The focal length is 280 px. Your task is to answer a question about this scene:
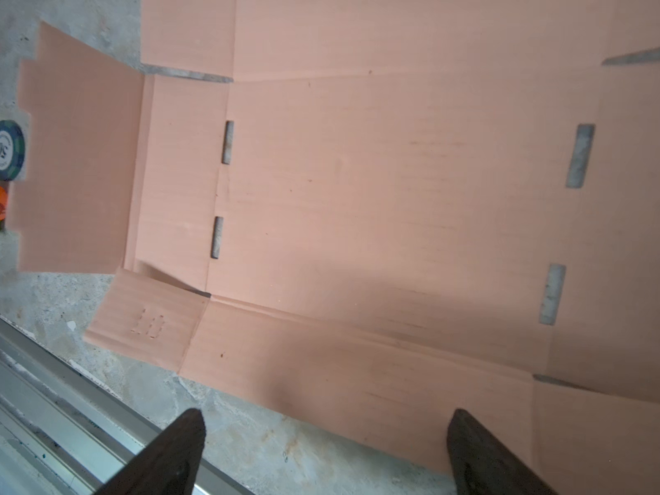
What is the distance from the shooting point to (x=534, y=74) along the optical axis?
106 mm

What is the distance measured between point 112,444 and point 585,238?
0.258 metres

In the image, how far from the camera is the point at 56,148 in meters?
0.118

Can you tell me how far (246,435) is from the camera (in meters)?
0.133

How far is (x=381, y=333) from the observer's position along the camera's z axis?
0.383 feet

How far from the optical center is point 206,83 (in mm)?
147

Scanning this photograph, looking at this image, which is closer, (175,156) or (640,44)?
(640,44)

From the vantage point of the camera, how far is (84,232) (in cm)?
13.1

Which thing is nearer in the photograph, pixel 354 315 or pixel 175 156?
pixel 354 315

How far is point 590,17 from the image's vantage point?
0.336 ft

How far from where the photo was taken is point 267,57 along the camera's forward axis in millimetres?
137

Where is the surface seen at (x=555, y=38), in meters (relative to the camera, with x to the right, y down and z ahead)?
(0.078, -0.068, 0.105)

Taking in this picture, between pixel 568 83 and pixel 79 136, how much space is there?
7.74 inches

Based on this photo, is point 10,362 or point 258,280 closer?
point 258,280

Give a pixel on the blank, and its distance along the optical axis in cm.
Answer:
[389, 193], 11.8 cm

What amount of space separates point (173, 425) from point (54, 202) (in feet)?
0.355

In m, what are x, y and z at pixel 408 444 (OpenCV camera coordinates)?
(0.028, 0.065, 0.095)
